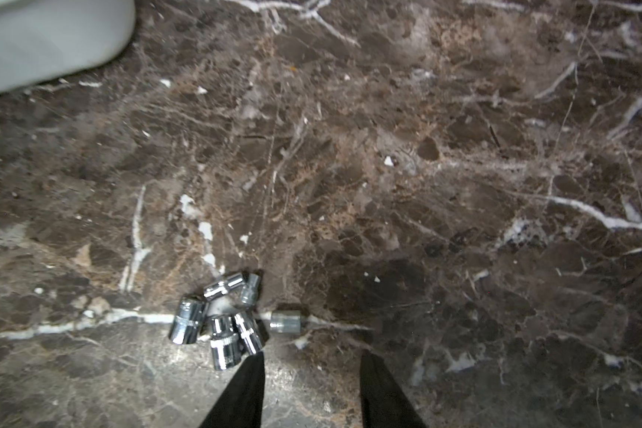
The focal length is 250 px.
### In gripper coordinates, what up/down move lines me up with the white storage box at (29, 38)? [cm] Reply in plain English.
The TCP, moving up or down in the tool frame to center on the white storage box at (29, 38), needs to go 11.3 centimetres up.

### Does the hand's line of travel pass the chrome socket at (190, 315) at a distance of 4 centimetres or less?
No.

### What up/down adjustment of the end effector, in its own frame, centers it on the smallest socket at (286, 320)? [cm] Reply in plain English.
For the arm to point straight at the smallest socket at (286, 320), its up/down shift in the gripper frame is 3.6 centimetres down.

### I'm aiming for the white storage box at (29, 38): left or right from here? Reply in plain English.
The side of the gripper that the white storage box is on is the left.

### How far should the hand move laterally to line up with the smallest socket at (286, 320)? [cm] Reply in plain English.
The TCP must translate sideways to align with the smallest socket at (286, 320), by 1.5 centimetres left.

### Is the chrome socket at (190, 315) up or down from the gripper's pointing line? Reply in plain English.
For pointing at the chrome socket at (190, 315), the required vertical shift in the tool frame is down.

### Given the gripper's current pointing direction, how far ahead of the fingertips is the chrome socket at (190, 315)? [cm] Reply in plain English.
The forward distance from the fingertips along the gripper's axis to the chrome socket at (190, 315) is 5.1 centimetres.

